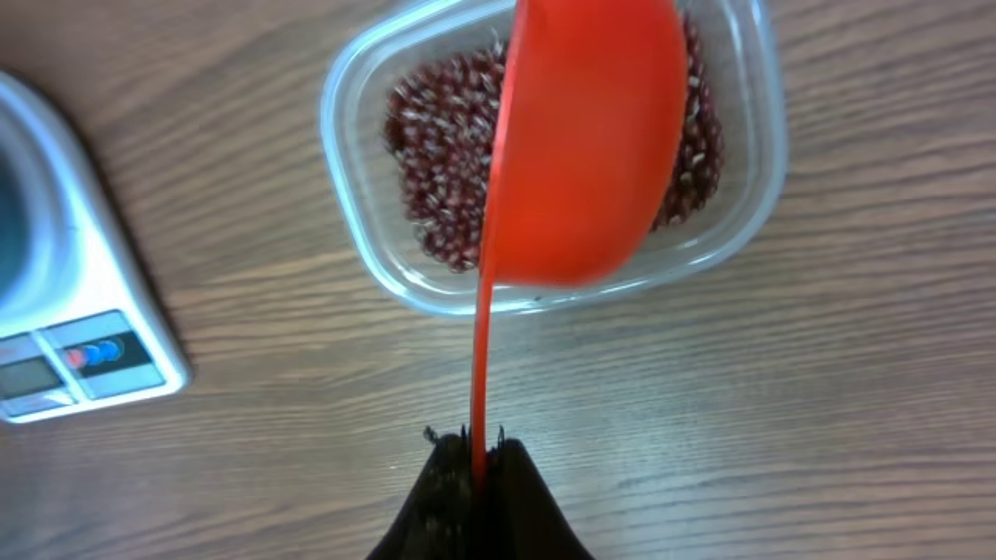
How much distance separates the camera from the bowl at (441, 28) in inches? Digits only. 7.0
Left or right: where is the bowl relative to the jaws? left
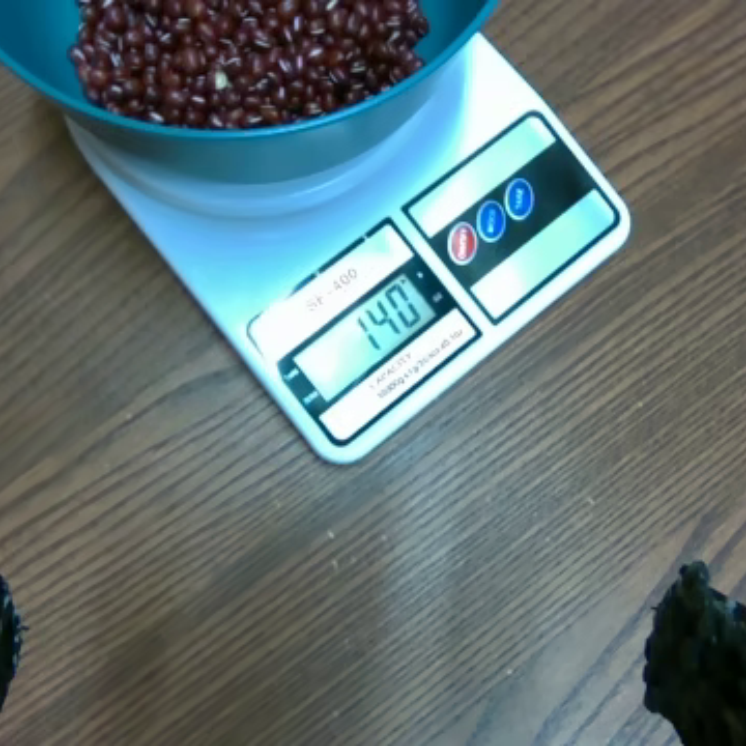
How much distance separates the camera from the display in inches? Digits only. 9.6
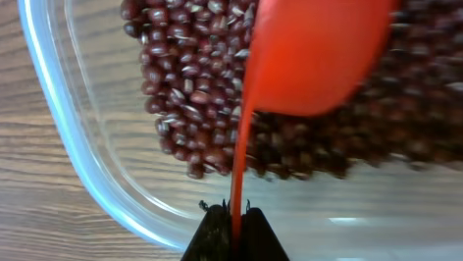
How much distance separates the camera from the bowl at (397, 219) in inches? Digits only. 6.6
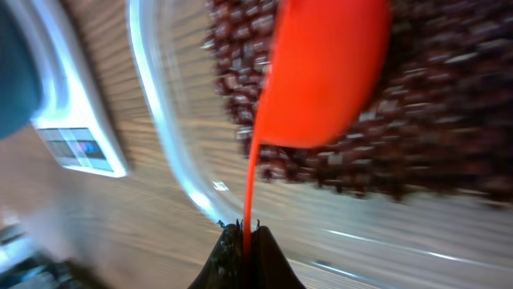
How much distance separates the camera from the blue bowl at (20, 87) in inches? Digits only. 8.5
